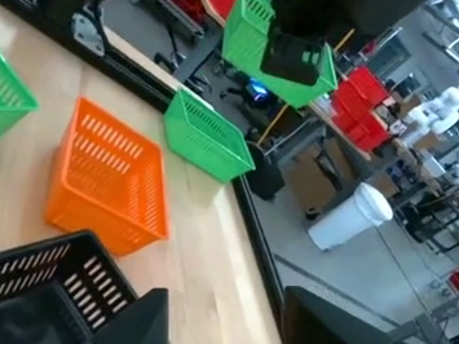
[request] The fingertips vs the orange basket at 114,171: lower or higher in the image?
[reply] lower
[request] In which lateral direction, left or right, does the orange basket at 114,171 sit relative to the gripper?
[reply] left
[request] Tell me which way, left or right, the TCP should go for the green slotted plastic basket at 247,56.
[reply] right
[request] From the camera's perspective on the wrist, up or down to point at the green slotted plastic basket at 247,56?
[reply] up
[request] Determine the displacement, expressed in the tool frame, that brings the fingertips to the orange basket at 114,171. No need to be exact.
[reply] 4 inches to the left / 2 inches down / 15 inches forward
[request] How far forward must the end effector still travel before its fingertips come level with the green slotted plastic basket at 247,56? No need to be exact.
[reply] 14 inches
